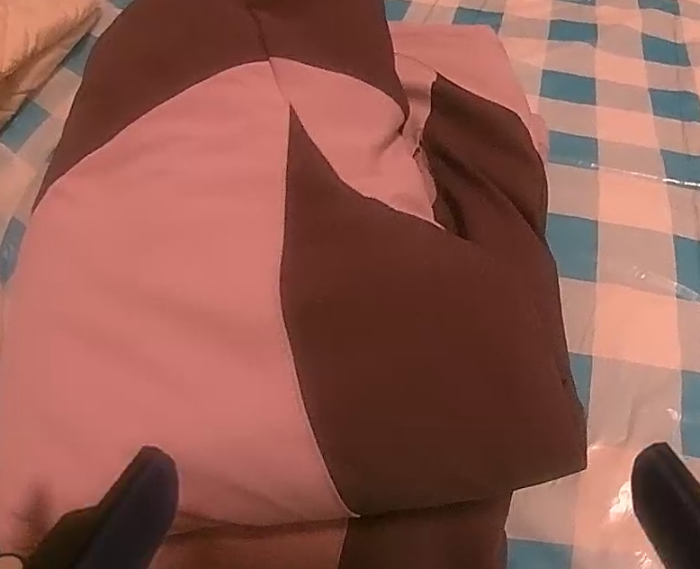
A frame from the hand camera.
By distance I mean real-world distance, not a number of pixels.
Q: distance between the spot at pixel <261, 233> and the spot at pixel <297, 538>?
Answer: From the spot at pixel <261, 233> to the spot at pixel <297, 538> it is 12.8 centimeters.
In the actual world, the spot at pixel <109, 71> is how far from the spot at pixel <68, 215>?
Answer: The Euclidean distance from the spot at pixel <109, 71> to the spot at pixel <68, 215> measures 10.2 centimeters.
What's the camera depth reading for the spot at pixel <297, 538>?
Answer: The spot at pixel <297, 538> has a depth from the camera of 22.1 centimeters.
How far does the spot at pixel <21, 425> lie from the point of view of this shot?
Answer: From the viewpoint of this photo, the spot at pixel <21, 425> is 21.7 centimeters away.
